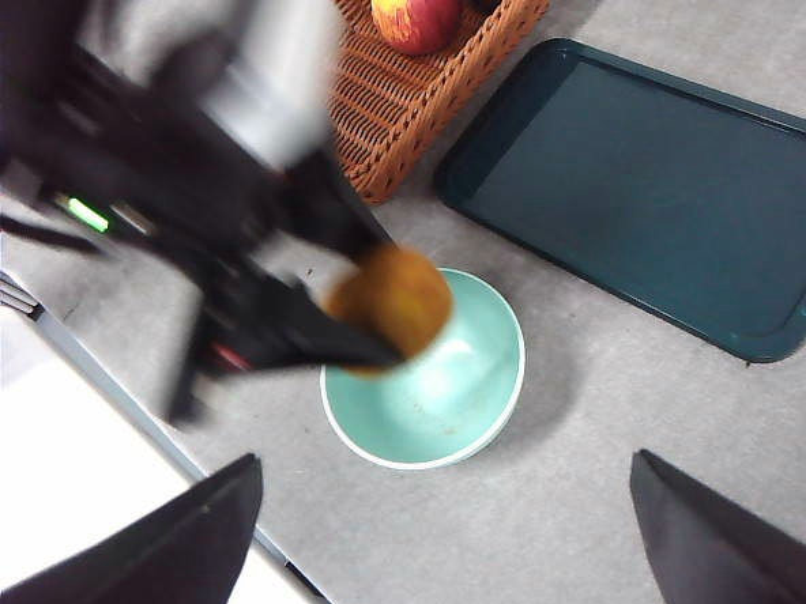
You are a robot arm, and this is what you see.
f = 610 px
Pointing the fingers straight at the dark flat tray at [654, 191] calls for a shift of fourteen centimetres right and one centimetre up.
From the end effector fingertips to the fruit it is fifteen centimetres.
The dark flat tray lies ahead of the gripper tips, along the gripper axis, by thirty-one centimetres.
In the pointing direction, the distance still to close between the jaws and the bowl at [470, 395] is twenty-four centimetres.
